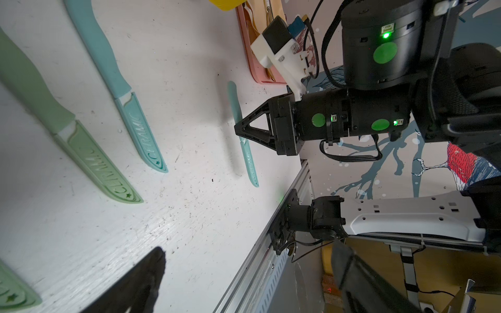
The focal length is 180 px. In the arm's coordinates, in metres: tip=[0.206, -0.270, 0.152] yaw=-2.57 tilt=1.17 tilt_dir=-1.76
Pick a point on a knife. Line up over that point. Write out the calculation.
Knife: at (61, 123)
Going straight down, the gripper lands at: (124, 231)
Error right in the image ≈ -0.060 m
Error up in the image ≈ 0.081 m
Image right, in the arm's axes = (cos(yaw), sin(yaw)) = (cos(-2.57), sin(-2.57)) = (-0.841, -0.541)
Image up, in the arm's axes = (-sin(yaw), cos(yaw)) = (0.541, -0.841)
Move = error right × image right + error up × image up = -0.060 × (-0.841, -0.541) + 0.081 × (0.541, -0.841) = (0.094, -0.036) m
Goal = tip + move = (0.206, -0.270) + (0.094, -0.036) = (0.300, -0.306) m
Length of the move = √(0.094² + (-0.036)²) = 0.101 m
Already lined up (within 0.02 m)? 0.101 ≥ 0.02, so no
